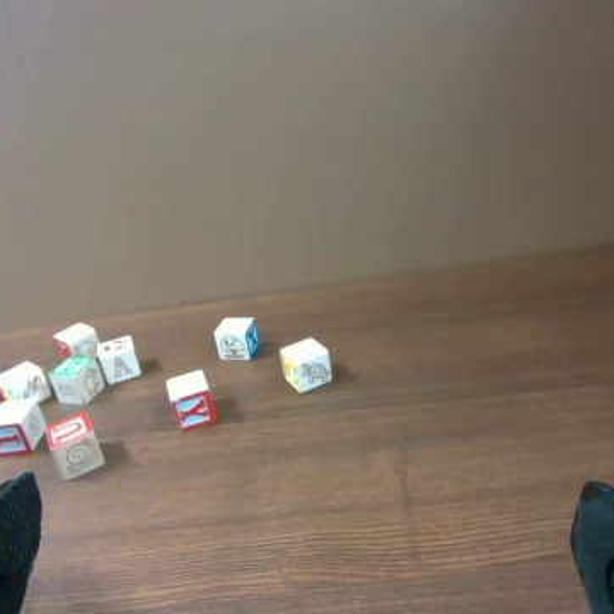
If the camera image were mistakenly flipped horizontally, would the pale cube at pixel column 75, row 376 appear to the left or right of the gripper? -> Right
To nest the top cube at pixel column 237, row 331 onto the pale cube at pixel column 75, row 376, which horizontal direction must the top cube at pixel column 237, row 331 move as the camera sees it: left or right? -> Left
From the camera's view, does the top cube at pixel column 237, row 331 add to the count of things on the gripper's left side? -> Yes
